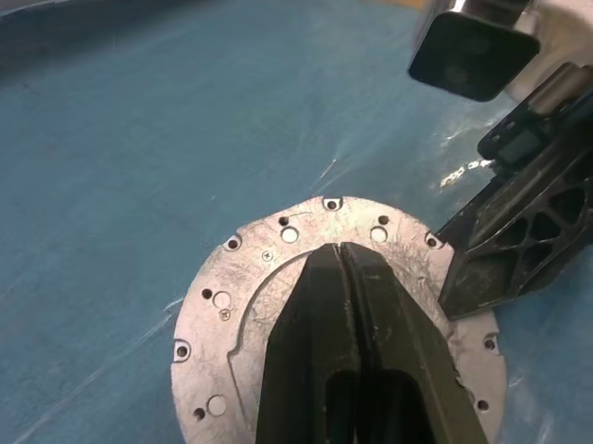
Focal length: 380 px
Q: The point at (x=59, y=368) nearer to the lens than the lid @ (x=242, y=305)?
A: No.
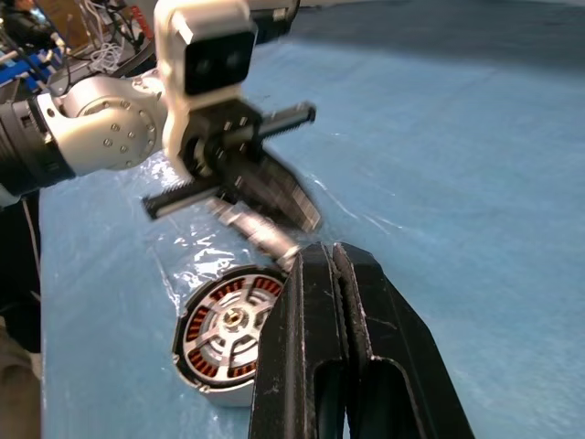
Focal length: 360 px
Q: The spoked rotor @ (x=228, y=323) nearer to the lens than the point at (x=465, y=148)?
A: Yes.
